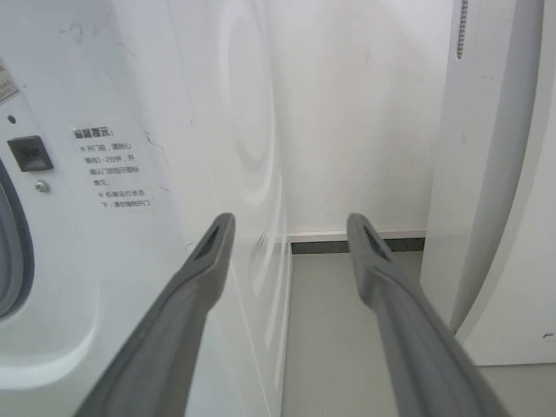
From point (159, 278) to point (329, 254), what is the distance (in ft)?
2.128

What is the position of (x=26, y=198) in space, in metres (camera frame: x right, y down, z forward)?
(-0.178, -0.007, 0.201)

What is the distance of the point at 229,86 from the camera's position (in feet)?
0.887

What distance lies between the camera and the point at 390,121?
0.620 metres

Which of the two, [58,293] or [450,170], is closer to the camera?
[58,293]

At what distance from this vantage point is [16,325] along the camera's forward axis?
0.931 feet

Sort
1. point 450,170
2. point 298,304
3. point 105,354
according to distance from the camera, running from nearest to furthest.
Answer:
point 105,354
point 450,170
point 298,304

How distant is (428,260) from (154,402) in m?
0.624

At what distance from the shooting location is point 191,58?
188 mm

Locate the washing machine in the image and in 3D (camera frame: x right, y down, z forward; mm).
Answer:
(108, 86), at (-81, -58, 136)

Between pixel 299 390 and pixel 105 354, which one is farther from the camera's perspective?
pixel 299 390

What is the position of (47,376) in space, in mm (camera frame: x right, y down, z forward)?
(-242, 176, 293)

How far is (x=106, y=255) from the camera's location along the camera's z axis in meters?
0.189

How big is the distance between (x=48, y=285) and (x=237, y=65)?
278 millimetres

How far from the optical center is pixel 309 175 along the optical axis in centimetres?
69.6

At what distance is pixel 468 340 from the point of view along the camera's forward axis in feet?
1.457

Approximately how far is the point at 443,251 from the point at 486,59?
30.7cm

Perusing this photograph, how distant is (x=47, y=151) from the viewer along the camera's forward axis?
0.179 meters
